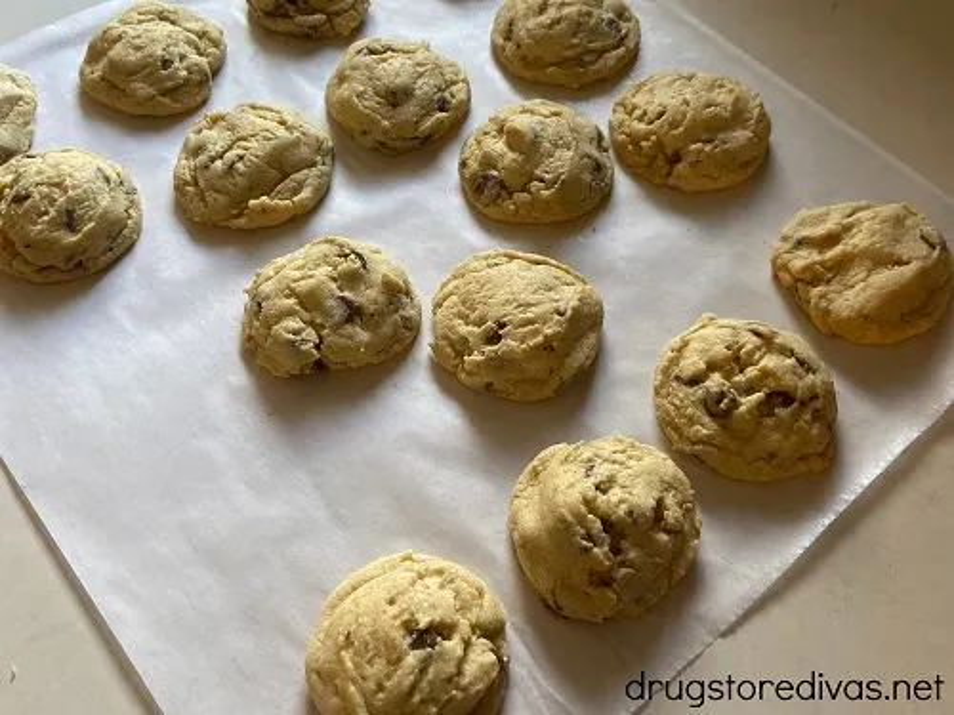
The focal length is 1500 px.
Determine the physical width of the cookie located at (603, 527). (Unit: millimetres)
58 millimetres
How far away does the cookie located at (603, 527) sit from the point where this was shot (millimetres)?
455 millimetres
